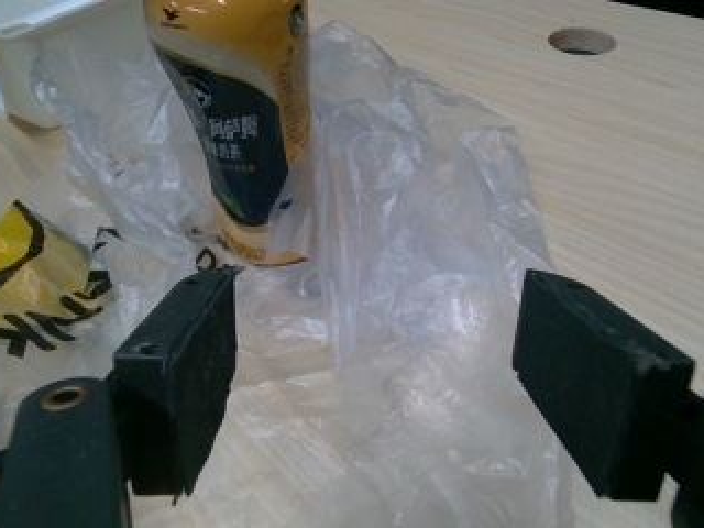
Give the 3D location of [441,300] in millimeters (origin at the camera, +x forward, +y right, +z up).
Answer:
(216, 39, -16)

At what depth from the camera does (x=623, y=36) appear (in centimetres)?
38.6

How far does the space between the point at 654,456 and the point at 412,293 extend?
0.147 meters

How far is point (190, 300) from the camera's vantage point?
8.5cm

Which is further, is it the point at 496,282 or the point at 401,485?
the point at 496,282

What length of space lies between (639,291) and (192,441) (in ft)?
0.714

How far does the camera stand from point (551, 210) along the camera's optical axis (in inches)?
10.33

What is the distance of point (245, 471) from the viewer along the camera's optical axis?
177mm

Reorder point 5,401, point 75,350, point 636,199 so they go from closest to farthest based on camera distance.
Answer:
1. point 5,401
2. point 75,350
3. point 636,199

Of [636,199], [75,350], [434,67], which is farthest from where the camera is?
[434,67]

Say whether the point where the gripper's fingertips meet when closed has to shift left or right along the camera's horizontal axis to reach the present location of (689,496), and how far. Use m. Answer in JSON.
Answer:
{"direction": "right", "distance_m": 0.043}

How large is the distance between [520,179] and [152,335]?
0.703ft

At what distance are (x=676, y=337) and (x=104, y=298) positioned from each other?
25.5 cm

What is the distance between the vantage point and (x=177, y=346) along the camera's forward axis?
6.9cm

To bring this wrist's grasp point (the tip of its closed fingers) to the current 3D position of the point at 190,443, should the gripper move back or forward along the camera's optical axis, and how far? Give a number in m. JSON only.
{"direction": "back", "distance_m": 0.041}

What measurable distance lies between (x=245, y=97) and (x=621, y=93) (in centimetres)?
27.7

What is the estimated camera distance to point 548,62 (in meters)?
0.366

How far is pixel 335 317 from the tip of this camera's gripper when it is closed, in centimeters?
10.4

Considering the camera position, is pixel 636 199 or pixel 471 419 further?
pixel 636 199

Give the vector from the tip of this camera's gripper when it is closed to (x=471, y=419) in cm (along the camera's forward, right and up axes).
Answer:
(6.7, 4.1, -5.1)

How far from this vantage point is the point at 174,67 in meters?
0.172

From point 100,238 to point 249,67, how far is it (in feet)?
0.469

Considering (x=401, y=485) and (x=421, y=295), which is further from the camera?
(x=421, y=295)

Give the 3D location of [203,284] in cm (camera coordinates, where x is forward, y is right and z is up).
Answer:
(9.2, -2.9, -0.4)

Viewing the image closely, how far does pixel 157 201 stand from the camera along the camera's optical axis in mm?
244

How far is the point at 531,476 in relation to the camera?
0.165 m

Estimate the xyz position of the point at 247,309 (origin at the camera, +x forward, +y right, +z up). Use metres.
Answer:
(0.223, -0.049, -0.021)
